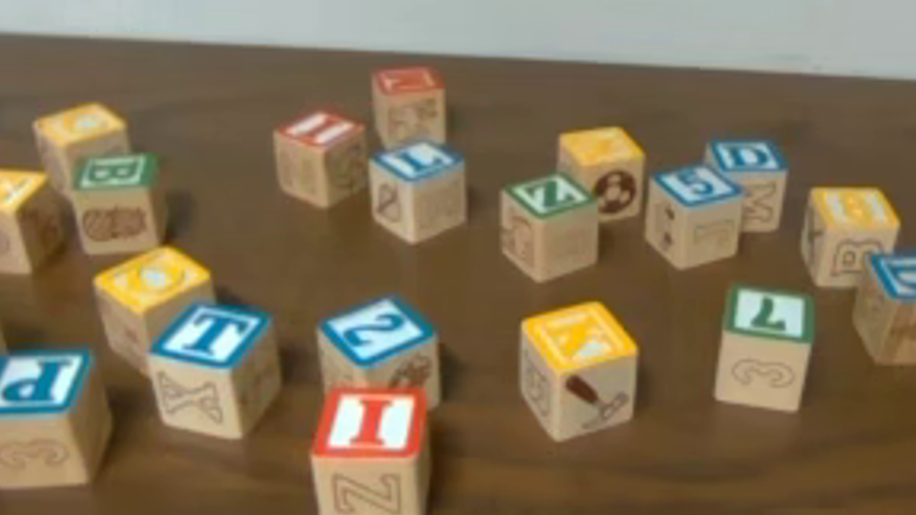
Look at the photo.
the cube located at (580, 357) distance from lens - 329 mm
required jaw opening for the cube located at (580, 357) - 40 mm
